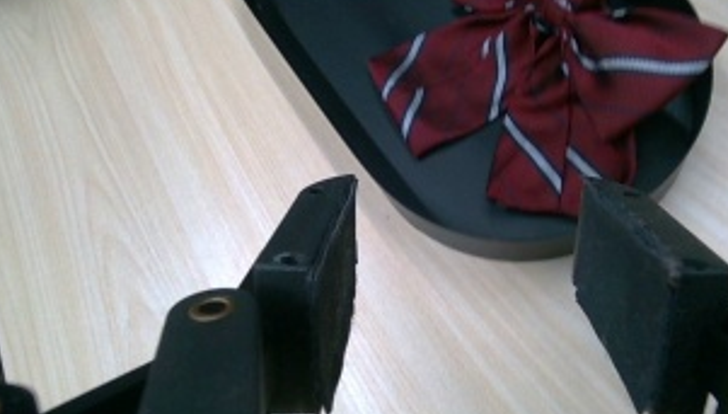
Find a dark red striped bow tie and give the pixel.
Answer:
(545,88)

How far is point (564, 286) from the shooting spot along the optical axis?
0.205 m

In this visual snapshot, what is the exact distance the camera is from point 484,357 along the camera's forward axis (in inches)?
8.09

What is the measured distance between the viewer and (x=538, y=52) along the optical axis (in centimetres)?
22.9

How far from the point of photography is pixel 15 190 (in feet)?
1.049

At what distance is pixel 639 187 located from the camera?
0.678 feet

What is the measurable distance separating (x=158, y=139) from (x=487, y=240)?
19.9cm

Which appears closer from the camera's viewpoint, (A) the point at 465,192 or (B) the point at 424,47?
(A) the point at 465,192

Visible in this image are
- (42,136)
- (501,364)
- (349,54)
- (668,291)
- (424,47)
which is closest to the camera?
(668,291)

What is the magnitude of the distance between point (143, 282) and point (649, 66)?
0.245 m

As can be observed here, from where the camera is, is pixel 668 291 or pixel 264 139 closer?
pixel 668 291

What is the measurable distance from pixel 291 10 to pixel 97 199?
0.491 feet

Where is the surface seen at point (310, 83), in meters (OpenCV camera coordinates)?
(-0.027, -0.065, 0.276)

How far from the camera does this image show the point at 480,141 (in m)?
0.238

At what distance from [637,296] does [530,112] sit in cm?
16.6

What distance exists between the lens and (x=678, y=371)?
0.070 meters

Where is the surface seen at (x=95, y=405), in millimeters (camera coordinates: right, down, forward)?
(-31, 23, 67)

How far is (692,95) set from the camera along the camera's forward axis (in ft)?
0.685
